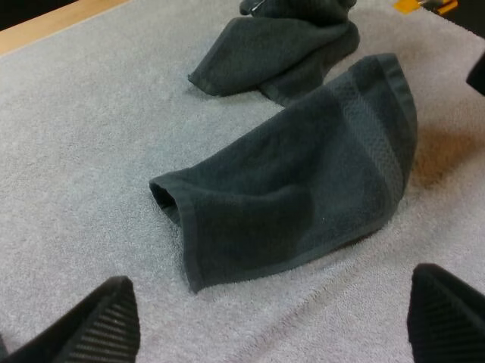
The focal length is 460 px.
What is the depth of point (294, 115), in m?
0.446
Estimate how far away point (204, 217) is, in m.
0.376
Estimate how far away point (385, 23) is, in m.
0.645
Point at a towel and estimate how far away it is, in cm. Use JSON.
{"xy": [314, 181], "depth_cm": 45.7}
